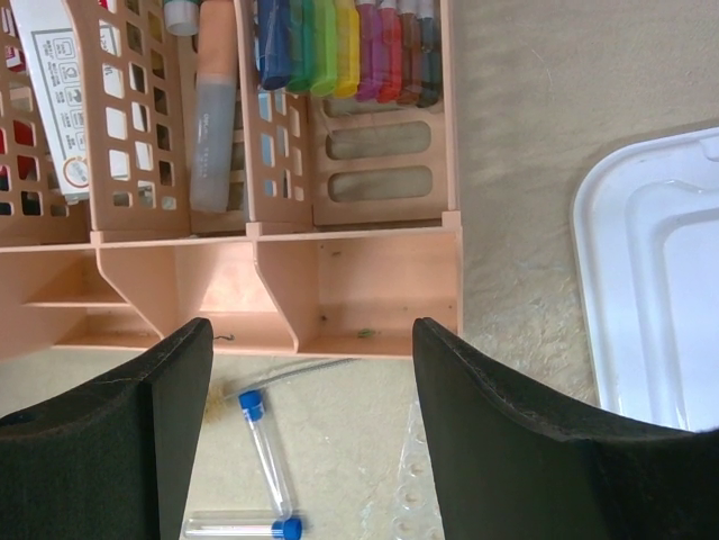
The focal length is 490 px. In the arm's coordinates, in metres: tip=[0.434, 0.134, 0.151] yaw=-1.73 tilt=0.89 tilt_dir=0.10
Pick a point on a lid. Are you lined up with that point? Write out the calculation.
Lid: pixel (680, 199)
Going straight down, the gripper lands at: (383, 294)
Gap right in the picture ≈ 0.139 m
Gap up in the picture ≈ 0.049 m
Picture right, in the arm's axes = (cos(yaw), sin(yaw)) = (cos(-1.73), sin(-1.73)) = (-0.159, -0.987)
Picture up, in the arm's axes = (-sin(yaw), cos(yaw)) = (0.987, -0.159)
Move = gap right * picture right + gap up * picture up = 0.139 * (-0.159, -0.987) + 0.049 * (0.987, -0.159) = (0.026, -0.145) m
Goal = tip + move = (0.434, 0.134) + (0.026, -0.145) = (0.460, -0.011) m
Length of the move = sqrt(0.026^2 + (-0.145)^2) = 0.147 m
Lined up (within 0.02 m)? 0.147 >= 0.02, so no
